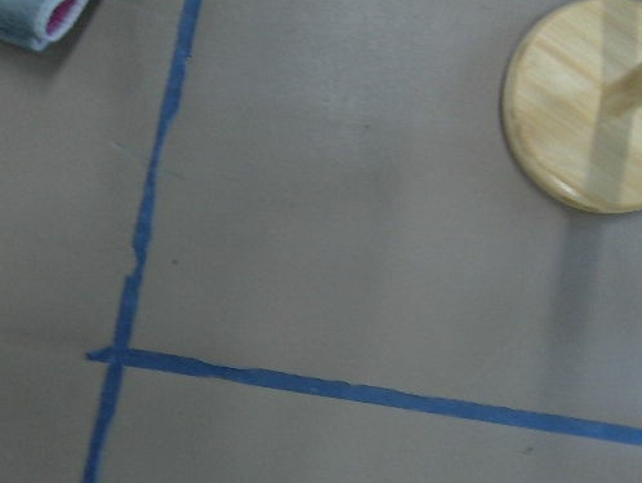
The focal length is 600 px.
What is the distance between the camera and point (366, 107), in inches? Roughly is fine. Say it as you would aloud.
fourteen inches
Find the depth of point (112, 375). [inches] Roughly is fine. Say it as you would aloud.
thirteen inches
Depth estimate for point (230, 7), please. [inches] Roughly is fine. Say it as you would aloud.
fourteen inches
